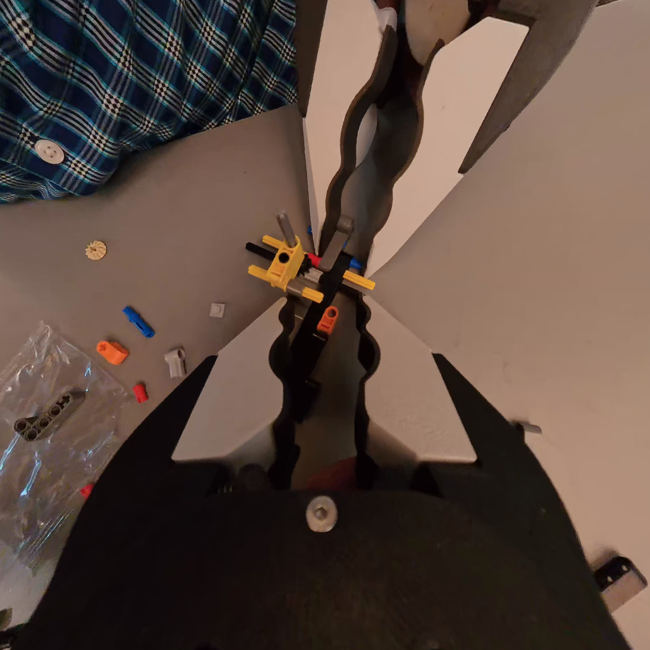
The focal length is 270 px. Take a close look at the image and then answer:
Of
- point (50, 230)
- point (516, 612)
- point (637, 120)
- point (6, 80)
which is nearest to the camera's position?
point (516, 612)

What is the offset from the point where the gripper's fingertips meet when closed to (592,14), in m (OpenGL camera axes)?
(0.168, 0.180, -0.019)

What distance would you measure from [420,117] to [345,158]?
3.3 cm

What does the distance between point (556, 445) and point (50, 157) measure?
291mm

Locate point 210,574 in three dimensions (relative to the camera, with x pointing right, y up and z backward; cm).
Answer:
(-1.8, -3.9, -4.2)

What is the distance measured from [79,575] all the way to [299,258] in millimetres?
118

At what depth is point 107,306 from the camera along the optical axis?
0.561 feet

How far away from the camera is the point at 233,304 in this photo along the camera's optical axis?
16.3 centimetres

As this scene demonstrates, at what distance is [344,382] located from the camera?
14.8cm

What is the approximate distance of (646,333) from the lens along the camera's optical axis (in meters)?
0.136

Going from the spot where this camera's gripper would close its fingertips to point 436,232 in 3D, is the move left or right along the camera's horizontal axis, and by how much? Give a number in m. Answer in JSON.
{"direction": "right", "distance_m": 0.064}

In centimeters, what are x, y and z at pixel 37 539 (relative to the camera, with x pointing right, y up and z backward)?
(-15.6, -11.6, -14.8)

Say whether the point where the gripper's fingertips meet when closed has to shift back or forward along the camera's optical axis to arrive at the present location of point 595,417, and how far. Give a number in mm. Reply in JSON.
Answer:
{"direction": "back", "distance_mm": 20}

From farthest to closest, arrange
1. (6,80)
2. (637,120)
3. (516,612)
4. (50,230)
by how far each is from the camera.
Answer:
(50,230) > (637,120) > (6,80) > (516,612)

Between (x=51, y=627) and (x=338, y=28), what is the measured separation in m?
0.171

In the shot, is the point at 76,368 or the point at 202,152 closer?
the point at 76,368

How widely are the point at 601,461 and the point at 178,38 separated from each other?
29.4cm

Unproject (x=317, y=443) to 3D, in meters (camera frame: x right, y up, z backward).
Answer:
(-0.004, -0.063, -0.144)

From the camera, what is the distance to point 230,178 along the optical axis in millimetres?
179

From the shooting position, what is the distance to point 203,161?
18.3 cm

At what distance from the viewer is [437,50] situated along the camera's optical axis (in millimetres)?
93

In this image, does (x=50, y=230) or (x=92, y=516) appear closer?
(x=92, y=516)

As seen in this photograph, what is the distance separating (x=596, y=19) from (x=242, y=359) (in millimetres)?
293

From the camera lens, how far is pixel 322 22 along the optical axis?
0.101 metres

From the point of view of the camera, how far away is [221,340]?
16.0cm

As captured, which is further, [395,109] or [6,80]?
[395,109]

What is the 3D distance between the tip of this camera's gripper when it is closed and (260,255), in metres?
0.048
